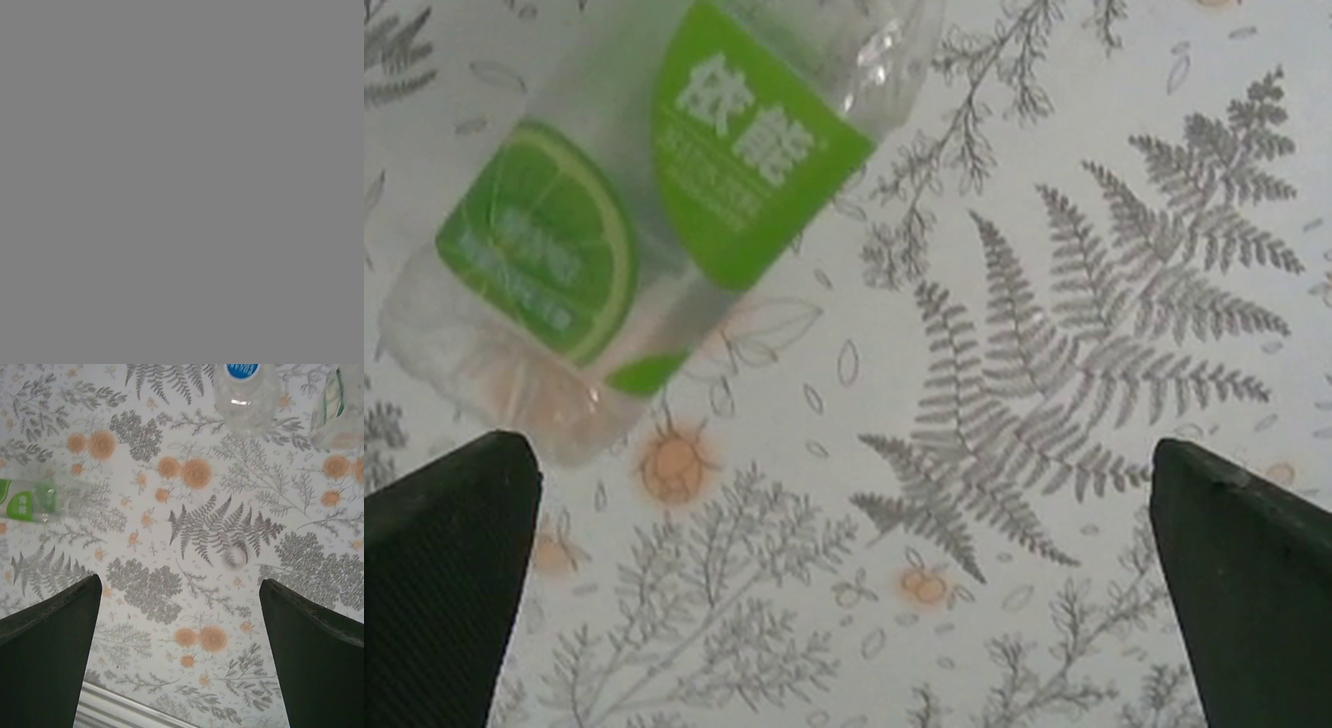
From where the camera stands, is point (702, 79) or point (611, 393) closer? It's point (702, 79).
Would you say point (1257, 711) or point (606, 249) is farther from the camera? Point (606, 249), by depth.
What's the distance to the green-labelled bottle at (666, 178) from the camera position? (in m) 0.184 m from the camera.
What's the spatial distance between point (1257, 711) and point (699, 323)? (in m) Just about 0.128 m.
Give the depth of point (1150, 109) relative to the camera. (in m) About 0.245 m from the camera.
